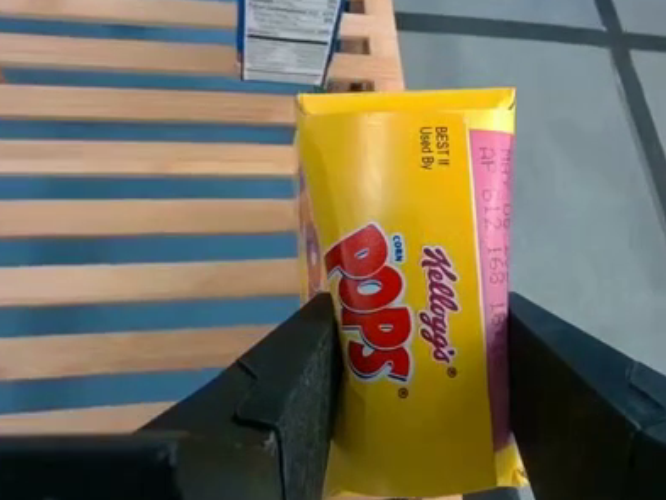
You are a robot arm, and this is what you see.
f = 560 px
- Aligning with the yellow box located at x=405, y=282. Lateral correction? Vertical correction? Report lengths in inches. Reply in plain English.
- Lining up the fingers on the yellow box means moving them 0.2 inches to the left and 0.6 inches up.
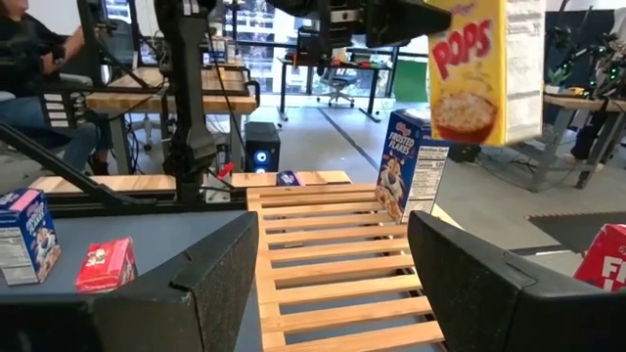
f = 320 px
- Aligning with the yellow box located at x=484, y=64. Lateral correction? Vertical correction? Report lengths in inches. Reply in plain English.
- Lining up the fingers on the yellow box located at x=484, y=64 means moving them 4.4 inches to the right and 2.0 inches up.
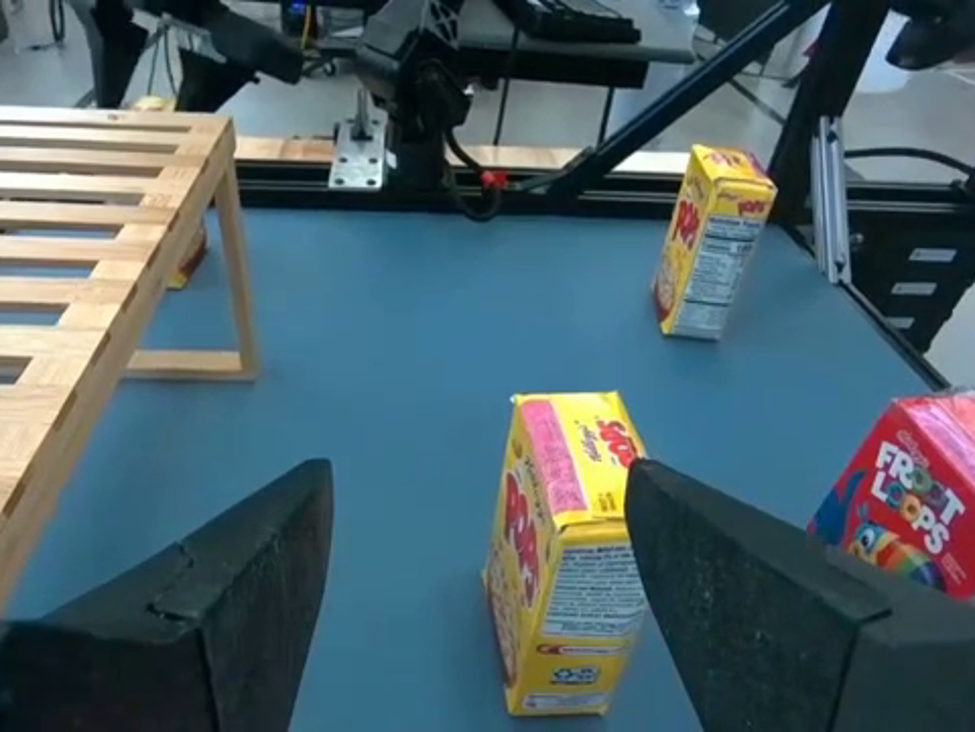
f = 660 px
- Aligning with the red box located at x=943, y=499. Lateral correction? Vertical correction? Report lengths in inches. Reply in plain English.
- Lining up the fingers on the red box located at x=943, y=499 means moving them 7.2 inches to the right and 2.8 inches down.
